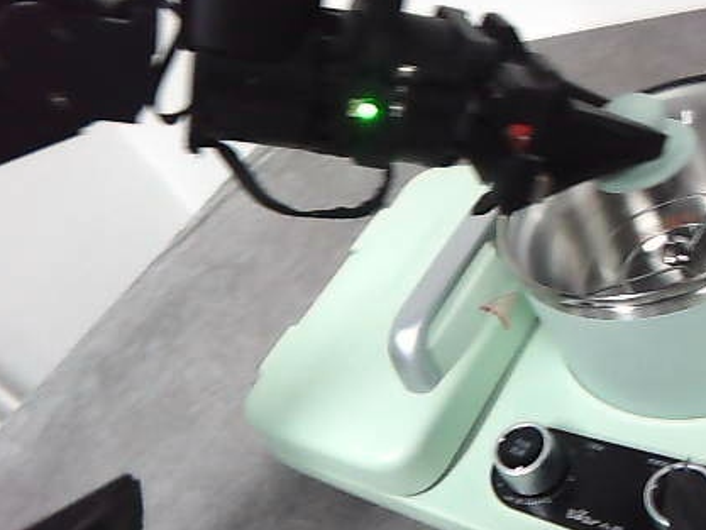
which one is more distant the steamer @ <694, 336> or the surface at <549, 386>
It's the surface at <549, 386>.

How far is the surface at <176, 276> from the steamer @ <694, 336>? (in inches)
It's about 28.3 in.

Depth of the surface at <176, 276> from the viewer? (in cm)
The surface at <176, 276> sits about 95.0 cm away.

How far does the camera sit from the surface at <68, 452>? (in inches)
Its depth is about 31.0 in.

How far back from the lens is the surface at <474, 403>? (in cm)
About 44.0 cm.

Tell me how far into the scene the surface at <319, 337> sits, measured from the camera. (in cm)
Roughly 54.0 cm from the viewpoint.

